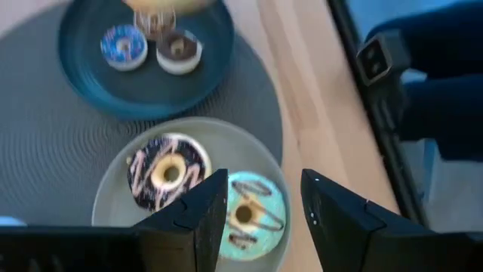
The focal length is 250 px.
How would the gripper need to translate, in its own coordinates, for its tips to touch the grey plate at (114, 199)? 5.4 inches left, 3.2 inches down, 4.1 inches forward.
